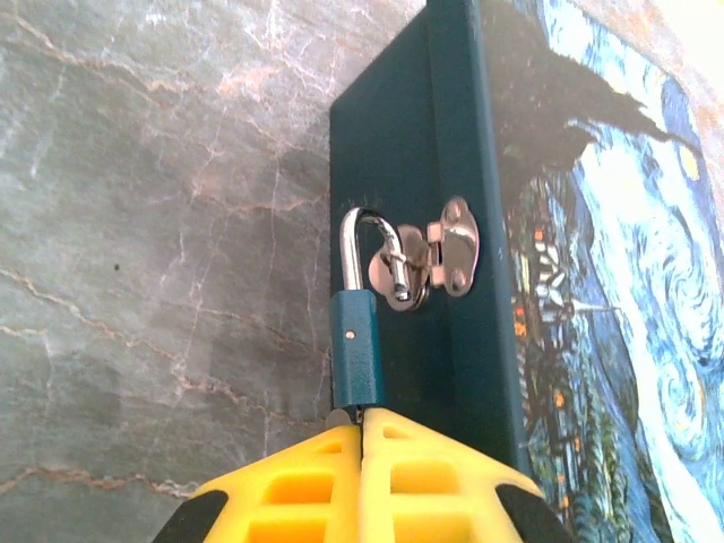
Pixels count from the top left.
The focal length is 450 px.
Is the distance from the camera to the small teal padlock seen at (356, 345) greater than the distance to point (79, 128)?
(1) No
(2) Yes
1

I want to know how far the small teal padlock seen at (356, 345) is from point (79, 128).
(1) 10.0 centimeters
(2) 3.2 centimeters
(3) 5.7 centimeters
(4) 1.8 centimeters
1

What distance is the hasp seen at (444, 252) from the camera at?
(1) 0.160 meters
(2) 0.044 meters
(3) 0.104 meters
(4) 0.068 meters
3

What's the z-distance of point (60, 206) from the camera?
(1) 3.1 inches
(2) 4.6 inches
2

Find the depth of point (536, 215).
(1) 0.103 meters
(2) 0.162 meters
1

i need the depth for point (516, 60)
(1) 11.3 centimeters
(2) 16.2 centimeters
1

